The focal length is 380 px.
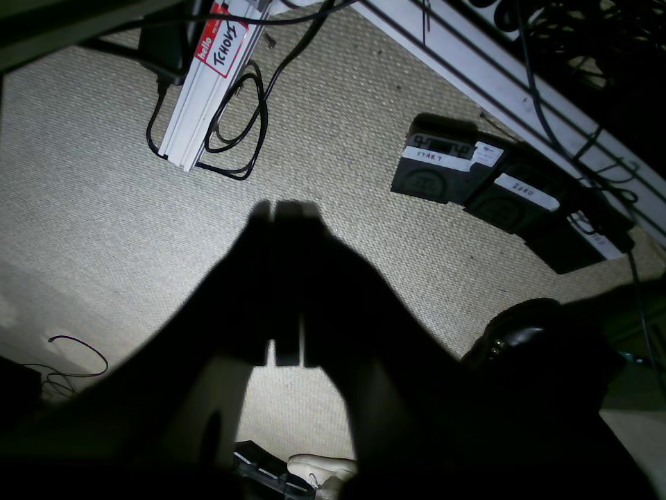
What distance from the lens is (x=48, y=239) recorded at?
2.947 ft

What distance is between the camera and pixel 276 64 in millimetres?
545

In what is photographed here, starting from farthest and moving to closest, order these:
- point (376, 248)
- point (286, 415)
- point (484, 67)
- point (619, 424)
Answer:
point (286, 415) → point (619, 424) → point (376, 248) → point (484, 67)

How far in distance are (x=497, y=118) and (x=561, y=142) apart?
86 mm

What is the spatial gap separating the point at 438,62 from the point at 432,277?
16.31 inches

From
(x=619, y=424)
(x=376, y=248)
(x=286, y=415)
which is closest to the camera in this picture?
(x=376, y=248)

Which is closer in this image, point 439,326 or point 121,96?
point 121,96

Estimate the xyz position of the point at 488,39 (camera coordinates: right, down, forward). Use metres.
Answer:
(0.173, -0.236, 0.445)

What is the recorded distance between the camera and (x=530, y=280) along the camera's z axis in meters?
0.731

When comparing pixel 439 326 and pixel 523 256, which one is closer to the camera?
pixel 523 256

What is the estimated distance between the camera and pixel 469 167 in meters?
0.573

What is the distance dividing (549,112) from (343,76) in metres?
0.267

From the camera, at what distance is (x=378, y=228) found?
2.330 feet

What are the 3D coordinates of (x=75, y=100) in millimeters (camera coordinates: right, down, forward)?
(-459, -268, 635)

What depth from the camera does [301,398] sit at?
114.3cm

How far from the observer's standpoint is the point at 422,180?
1.964 feet

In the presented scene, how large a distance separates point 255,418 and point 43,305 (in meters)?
0.782

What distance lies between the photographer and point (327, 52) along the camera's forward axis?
0.527 meters

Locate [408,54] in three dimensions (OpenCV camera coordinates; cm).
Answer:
(9.8, -25.8, 51.4)

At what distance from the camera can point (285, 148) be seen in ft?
2.079

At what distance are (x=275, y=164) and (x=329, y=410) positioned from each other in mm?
813

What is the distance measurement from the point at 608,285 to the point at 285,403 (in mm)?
892
